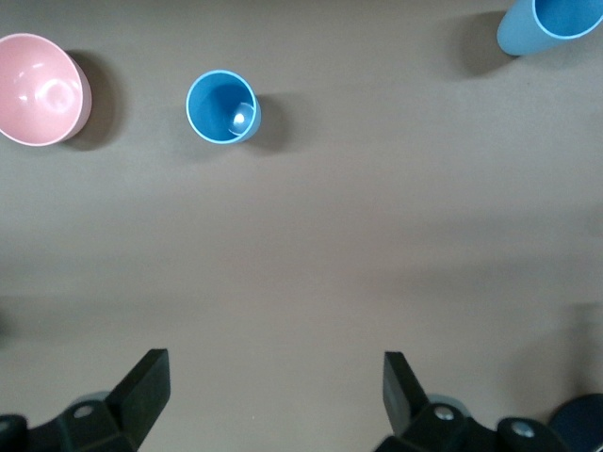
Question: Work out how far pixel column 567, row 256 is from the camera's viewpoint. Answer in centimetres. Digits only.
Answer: 52.1

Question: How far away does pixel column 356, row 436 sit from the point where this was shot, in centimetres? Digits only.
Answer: 59.3

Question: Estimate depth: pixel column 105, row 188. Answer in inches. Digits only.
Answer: 20.9

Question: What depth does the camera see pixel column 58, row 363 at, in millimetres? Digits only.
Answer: 591

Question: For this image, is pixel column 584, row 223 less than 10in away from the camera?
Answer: no

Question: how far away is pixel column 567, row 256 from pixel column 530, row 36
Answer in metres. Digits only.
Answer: 0.308

